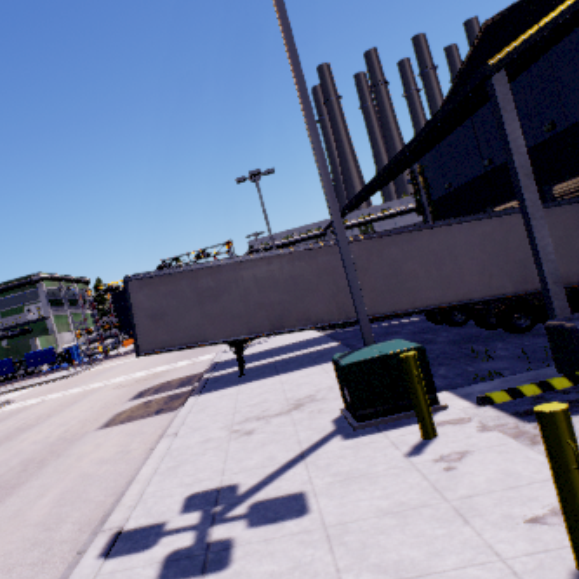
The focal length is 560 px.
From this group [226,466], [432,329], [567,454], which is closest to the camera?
[567,454]

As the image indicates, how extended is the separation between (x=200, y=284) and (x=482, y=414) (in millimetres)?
11474

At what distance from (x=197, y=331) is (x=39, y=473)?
7.59 m

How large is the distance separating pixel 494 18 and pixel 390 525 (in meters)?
21.9

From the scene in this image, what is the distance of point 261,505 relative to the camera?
6767 mm

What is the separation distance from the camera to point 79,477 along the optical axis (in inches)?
436

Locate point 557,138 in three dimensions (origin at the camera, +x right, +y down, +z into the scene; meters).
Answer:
(8.71, -5.00, 20.81)

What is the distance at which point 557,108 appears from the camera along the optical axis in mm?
20394

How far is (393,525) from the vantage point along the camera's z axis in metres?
5.56

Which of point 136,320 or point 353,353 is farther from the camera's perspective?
point 136,320

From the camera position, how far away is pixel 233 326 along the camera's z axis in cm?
1874

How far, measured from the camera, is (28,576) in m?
6.58

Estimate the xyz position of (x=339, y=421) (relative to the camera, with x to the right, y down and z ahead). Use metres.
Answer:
(0.80, 2.35, 9.97)

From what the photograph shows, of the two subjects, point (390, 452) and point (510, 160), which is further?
point (510, 160)

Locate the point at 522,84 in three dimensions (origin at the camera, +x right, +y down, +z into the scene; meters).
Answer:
(8.03, -7.25, 21.98)

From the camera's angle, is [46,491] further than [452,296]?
No

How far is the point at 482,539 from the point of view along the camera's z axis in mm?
5008

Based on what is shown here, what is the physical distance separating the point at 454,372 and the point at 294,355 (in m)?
7.41

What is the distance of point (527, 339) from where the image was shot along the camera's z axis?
18.2 meters

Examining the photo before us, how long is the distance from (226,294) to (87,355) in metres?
42.7

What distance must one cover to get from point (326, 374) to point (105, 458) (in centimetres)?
616

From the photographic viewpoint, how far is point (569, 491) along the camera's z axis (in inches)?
167

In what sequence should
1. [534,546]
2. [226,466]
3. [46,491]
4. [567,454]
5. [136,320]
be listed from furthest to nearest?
[136,320], [46,491], [226,466], [534,546], [567,454]
